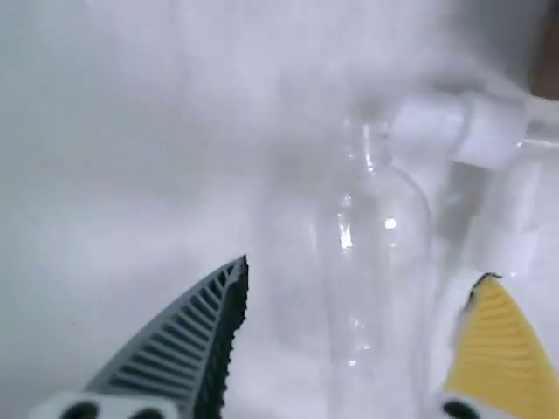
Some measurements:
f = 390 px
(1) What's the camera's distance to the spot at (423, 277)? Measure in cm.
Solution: 16.2 centimeters
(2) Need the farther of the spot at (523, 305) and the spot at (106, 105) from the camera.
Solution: The spot at (523, 305)
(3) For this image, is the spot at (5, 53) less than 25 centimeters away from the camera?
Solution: Yes
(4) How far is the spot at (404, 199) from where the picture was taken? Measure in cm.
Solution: 15.2 centimeters
